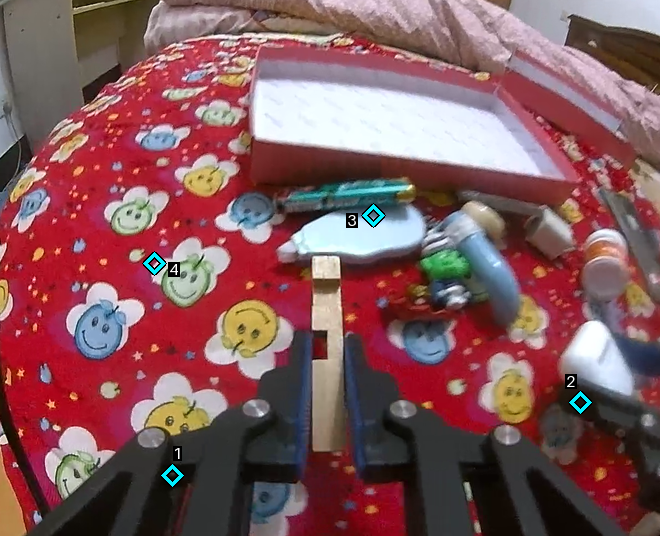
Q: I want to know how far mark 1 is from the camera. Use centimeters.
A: 6.3 cm.
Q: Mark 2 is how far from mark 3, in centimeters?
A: 14.9 cm.
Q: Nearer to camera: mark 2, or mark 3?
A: Mark 2.
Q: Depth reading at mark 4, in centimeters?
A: 16.1 cm.
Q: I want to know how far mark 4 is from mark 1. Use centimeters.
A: 12.3 cm.
